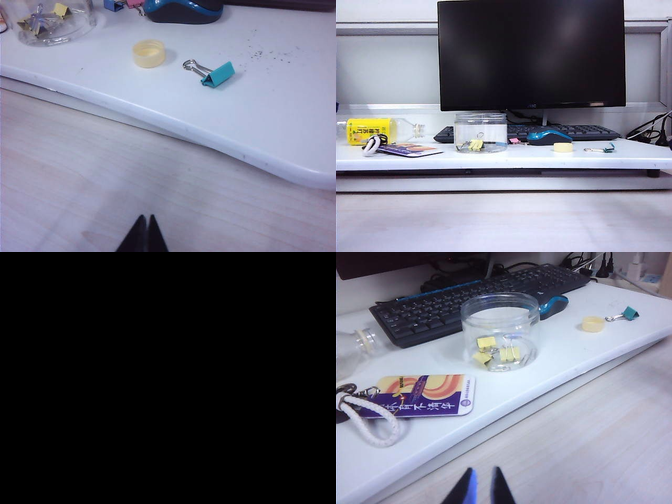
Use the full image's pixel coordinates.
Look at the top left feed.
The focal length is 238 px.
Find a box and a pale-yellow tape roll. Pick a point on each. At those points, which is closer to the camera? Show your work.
Box: at (79, 23), depth ≈ 27.5 cm
Pale-yellow tape roll: at (150, 54), depth ≈ 24.3 cm
Comparison: 24.3 < 27.5
Closer: pale-yellow tape roll
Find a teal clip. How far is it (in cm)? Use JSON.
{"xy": [218, 75], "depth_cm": 19.9}
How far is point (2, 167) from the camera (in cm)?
23.4
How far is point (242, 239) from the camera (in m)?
0.17
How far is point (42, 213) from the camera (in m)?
0.20
